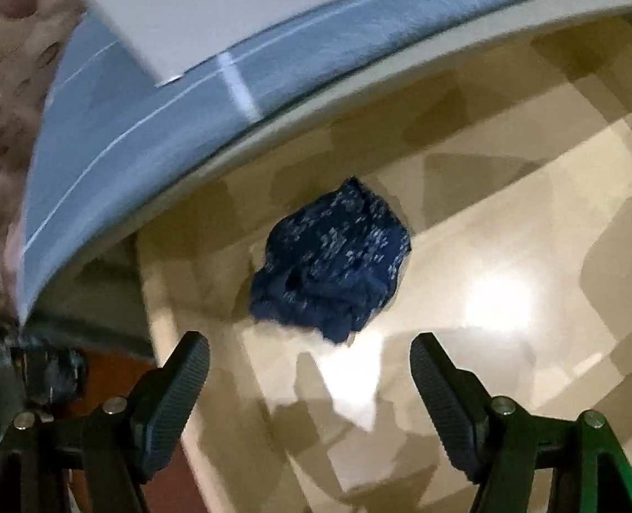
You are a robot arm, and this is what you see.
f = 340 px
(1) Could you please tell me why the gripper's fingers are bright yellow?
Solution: They aren't yellow; they're black.
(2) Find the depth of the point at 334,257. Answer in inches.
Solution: 7.5 inches
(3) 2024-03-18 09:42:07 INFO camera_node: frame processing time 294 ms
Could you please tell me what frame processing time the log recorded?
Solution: The log recorded a frame processing time of 294 ms.
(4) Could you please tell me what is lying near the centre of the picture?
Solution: A dark blue patterned cloth
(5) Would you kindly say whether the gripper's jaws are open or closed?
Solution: Open
